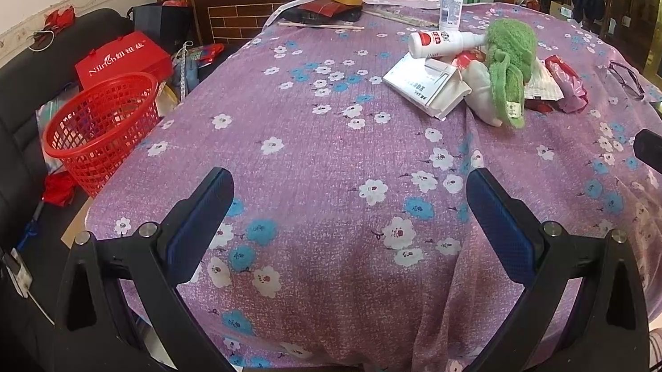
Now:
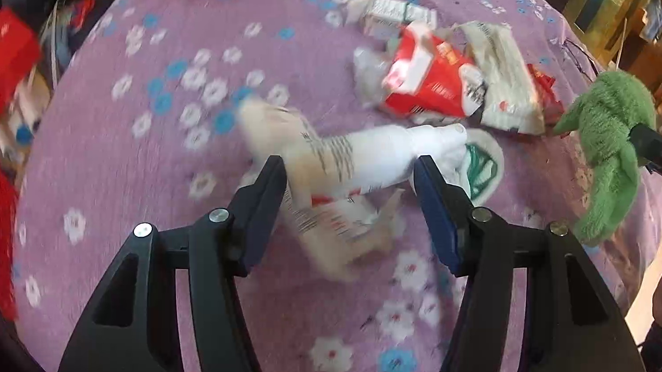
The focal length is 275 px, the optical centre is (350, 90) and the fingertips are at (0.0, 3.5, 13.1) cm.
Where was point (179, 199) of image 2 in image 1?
[305, 113]
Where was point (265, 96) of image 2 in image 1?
[368, 79]
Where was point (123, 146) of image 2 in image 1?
[271, 92]
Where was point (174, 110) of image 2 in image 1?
[310, 81]
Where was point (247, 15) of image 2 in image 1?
[359, 46]
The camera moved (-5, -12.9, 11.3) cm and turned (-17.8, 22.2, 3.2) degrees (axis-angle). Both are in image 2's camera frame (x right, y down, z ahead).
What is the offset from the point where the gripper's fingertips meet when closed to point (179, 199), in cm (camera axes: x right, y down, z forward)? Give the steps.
Match in image 1: (305, 113)
Lens distortion: too large to triangulate
Depth by eye ≈ 14.4 cm
Right of the camera ≈ -11.2 cm
Down from the camera ≈ 7.1 cm
Offset = (right, down, depth) − fingertips = (-11.2, 7.1, 14.4) − (0.0, 3.5, 13.1) = (-11.2, 3.6, 1.3) cm
Would the fingertips close on that exact spot? no
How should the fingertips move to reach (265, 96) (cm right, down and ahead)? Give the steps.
Match in image 1: (368, 79)
Lens distortion: small
Corrected for the turn = (368, 79) rotated by (17.8, -22.2, -3.2) degrees = (251, -13)
Disparity in y = -13 − 96 = -109 px
Pixels from centre = -13 − 90 = -103 px
Depth = (focal length × move down − pixels from centre × move ahead) / disparity = (275 × (-12.9) − (-103) × 11.3) / (-109) = (-3547.5 − (-1163.9)) / (-109) = -2383.6 / (-109) = 21.9 cm
Right of the camera ≈ -7.0 cm
Down from the camera ≈ 0.5 cm
Offset = (right, down, depth) − fingertips = (-7.0, 0.5, 21.9) − (0.0, 3.5, 13.1) = (-7.0, -3.0, 8.8) cm
Would the fingertips close on that exact spot? no
